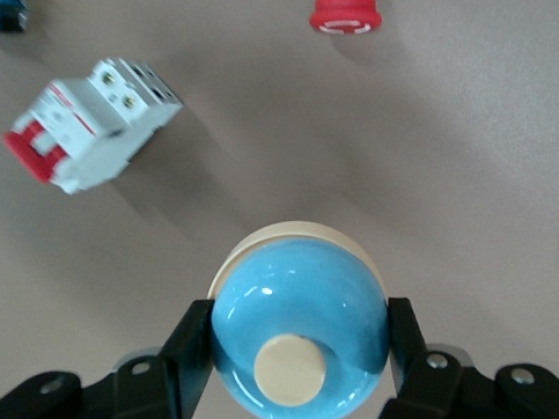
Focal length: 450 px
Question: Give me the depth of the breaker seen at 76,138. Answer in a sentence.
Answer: I'd say 0.23 m.

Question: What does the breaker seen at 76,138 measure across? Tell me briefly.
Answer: Something like 0.09 m.

